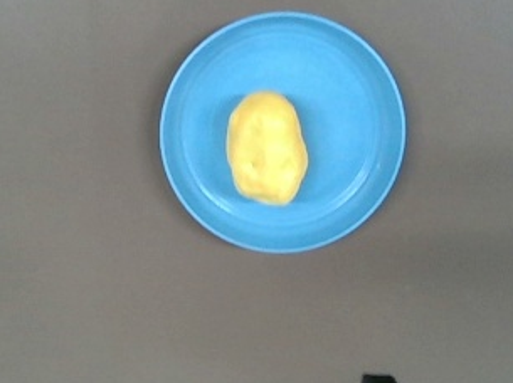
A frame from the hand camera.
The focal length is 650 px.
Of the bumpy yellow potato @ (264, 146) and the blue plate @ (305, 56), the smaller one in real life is the bumpy yellow potato.
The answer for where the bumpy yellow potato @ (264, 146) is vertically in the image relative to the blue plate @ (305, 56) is down.
